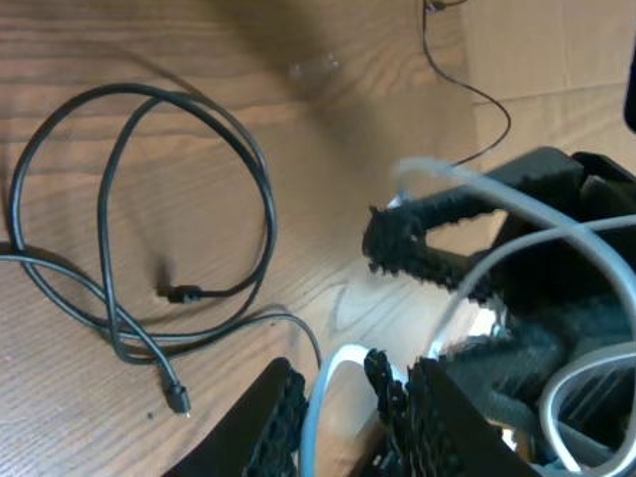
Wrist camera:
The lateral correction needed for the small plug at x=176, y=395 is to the left.
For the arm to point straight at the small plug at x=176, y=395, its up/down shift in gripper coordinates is 16.6 cm down.
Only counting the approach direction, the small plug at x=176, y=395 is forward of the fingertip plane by 15.1 cm.
